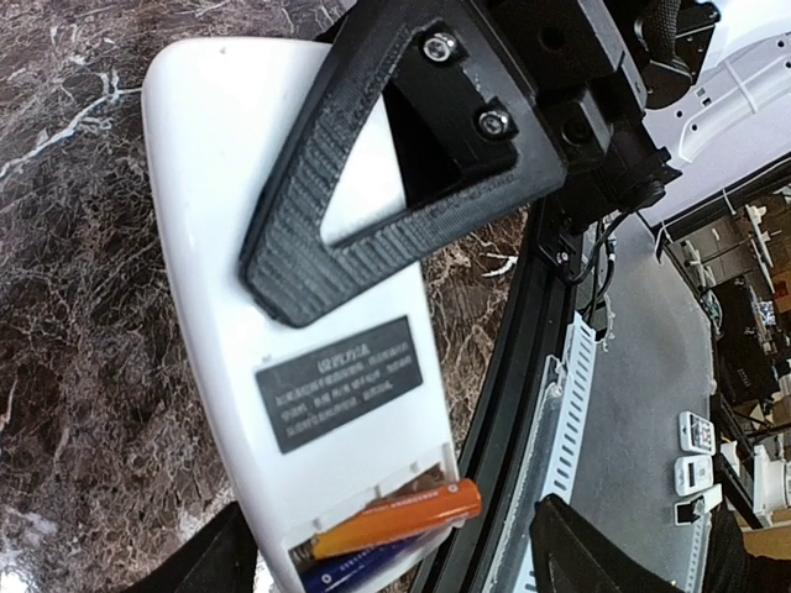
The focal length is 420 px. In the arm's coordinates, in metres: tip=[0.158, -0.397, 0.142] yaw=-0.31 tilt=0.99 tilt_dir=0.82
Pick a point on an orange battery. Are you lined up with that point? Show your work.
Orange battery: pixel (402, 518)
Spot straight below the gripper: (395, 522)
Gap right in the image ≈ -0.002 m
Gap up in the image ≈ 0.002 m
Image right, in the arm's axes = (cos(yaw), sin(yaw)) = (cos(-0.31), sin(-0.31)) = (0.952, -0.305)
Image up, in the arm's axes = (-sin(yaw), cos(yaw)) = (0.305, 0.952)
Move = gap right · image right + gap up · image up = -0.002 · (0.952, -0.305) + 0.002 · (0.305, 0.952) = (-0.001, 0.003) m
Target = tip + move = (0.158, -0.397) + (-0.001, 0.003) = (0.157, -0.394) m
Length of the move = √((-0.001)² + 0.003²) = 0.003 m
Lined up (within 0.02 m)? 0.003 < 0.02, so yes
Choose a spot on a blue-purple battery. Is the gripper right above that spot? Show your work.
Blue-purple battery: pixel (336, 575)
Spot straight below the gripper: (395, 522)
Gap right in the image ≈ -0.014 m
Gap up in the image ≈ -0.013 m
Image right, in the arm's axes = (cos(yaw), sin(yaw)) = (cos(-0.31), sin(-0.31)) = (0.952, -0.305)
Image up, in the arm's axes = (-sin(yaw), cos(yaw)) = (0.305, 0.952)
Move = gap right · image right + gap up · image up = -0.014 · (0.952, -0.305) + (-0.013) · (0.305, 0.952) = (-0.017, -0.008) m
Target = tip + move = (0.158, -0.397) + (-0.017, -0.008) = (0.141, -0.405) m
Length of the move = √((-0.017)² + (-0.008)²) = 0.019 m
Lined up (within 0.02 m)? 0.019 < 0.02, so yes
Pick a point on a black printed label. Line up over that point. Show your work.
Black printed label: pixel (317, 392)
Spot straight below the gripper: (395, 522)
Gap right in the image ≈ -0.027 m
Gap up in the image ≈ 0.027 m
Image right, in the arm's axes = (cos(yaw), sin(yaw)) = (cos(-0.31), sin(-0.31)) = (0.952, -0.305)
Image up, in the arm's axes = (-sin(yaw), cos(yaw)) = (0.305, 0.952)
Move = gap right · image right + gap up · image up = -0.027 · (0.952, -0.305) + 0.027 · (0.305, 0.952) = (-0.017, 0.034) m
Target = tip + move = (0.158, -0.397) + (-0.017, 0.034) = (0.141, -0.363) m
Length of the move = √((-0.017)² + 0.034²) = 0.038 m
Lined up before moving (within 0.02 m)? 0.038 ≥ 0.02, so no
